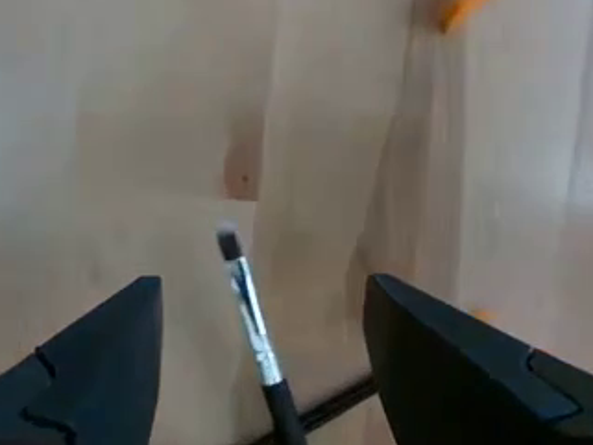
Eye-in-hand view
The distance from the fingertips to the thin dark brush @ 266,360 is 4 cm.
